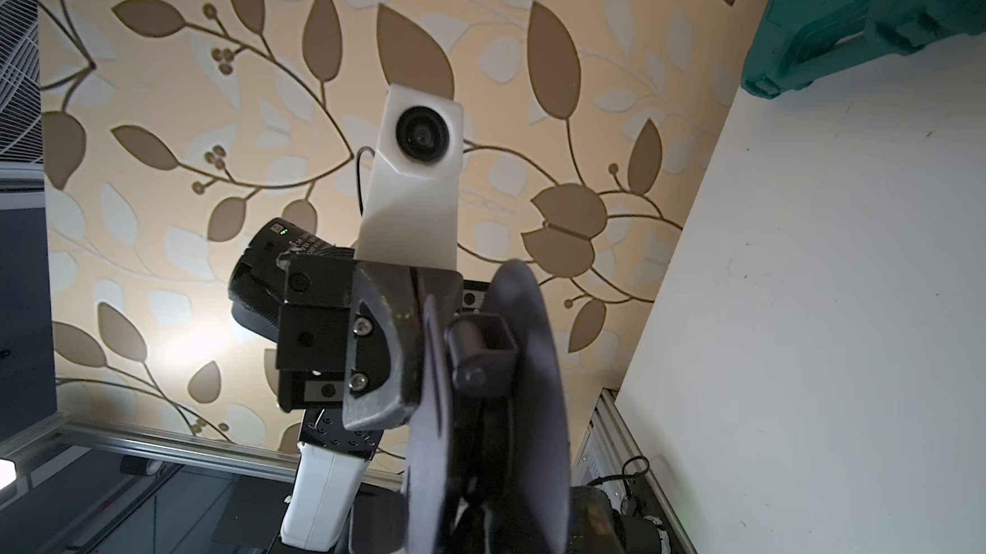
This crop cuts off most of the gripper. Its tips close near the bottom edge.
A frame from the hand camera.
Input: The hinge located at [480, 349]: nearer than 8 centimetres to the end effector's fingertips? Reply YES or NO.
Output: YES.
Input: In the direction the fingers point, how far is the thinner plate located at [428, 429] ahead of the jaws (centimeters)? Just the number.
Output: 1
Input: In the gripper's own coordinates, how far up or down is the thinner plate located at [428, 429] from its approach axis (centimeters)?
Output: up 2
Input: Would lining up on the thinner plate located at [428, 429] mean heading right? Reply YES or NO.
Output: NO.
